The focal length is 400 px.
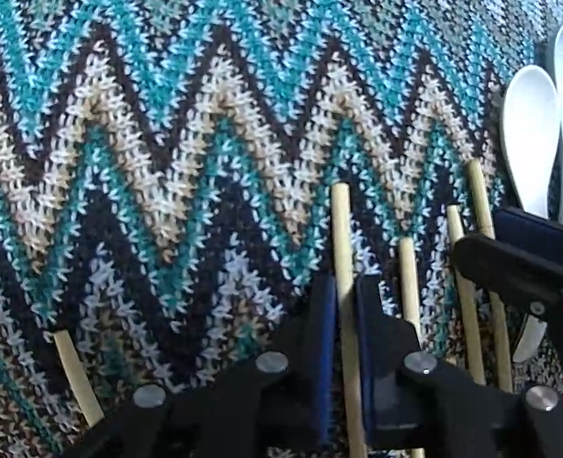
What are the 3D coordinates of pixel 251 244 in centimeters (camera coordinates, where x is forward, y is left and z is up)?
(11.7, 0.9, -0.5)

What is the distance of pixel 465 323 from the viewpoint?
0.140 m

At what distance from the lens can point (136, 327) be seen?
0.344 feet

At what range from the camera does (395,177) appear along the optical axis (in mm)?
133

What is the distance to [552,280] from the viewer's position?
109mm

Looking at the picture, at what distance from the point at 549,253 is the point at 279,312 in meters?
0.109

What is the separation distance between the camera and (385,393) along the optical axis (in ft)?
0.258

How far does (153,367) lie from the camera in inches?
4.18

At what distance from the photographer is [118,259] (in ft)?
0.344

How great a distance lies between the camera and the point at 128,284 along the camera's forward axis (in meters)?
0.106

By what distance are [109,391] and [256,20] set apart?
126mm

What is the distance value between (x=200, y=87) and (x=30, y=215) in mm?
65

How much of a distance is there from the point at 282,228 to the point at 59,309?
0.236 ft

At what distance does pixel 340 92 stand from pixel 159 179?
6.7 cm

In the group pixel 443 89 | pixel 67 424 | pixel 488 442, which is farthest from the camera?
pixel 443 89

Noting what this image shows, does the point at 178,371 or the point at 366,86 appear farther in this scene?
the point at 366,86

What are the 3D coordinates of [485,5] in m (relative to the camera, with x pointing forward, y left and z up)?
(0.160, -0.103, 0.115)

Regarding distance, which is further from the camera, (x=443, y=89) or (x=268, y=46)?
(x=443, y=89)

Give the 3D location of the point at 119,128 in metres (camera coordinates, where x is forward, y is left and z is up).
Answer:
(0.106, 0.048, 0.027)

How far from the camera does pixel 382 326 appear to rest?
9.9 cm

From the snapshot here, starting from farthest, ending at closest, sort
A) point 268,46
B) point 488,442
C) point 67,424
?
point 268,46, point 67,424, point 488,442

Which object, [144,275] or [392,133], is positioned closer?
[144,275]

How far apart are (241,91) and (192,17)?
31 mm
